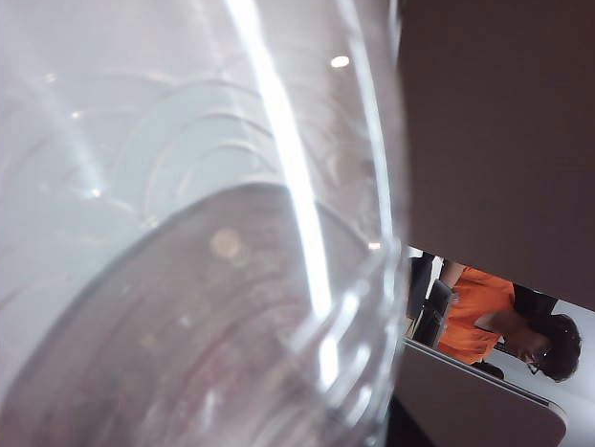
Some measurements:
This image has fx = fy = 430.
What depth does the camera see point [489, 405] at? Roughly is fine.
Approximately 67 centimetres.
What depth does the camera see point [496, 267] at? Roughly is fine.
Approximately 53 centimetres.
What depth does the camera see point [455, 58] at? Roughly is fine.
Approximately 44 centimetres.
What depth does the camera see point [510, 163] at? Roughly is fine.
Approximately 46 centimetres.
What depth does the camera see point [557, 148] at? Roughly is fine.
Approximately 43 centimetres.
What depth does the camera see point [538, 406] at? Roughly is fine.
Approximately 62 centimetres.
